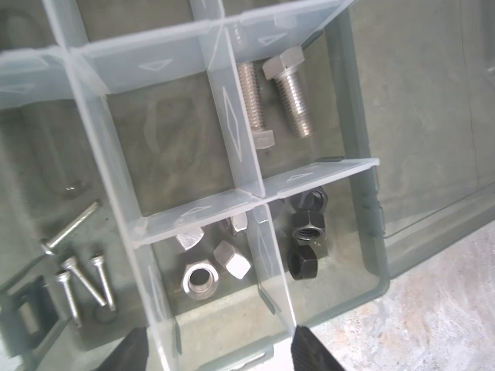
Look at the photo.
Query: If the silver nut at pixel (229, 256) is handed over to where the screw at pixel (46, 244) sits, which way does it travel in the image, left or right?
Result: Left.
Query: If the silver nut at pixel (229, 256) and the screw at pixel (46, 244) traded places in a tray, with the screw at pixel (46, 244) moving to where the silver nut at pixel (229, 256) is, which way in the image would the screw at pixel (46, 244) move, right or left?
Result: Right.
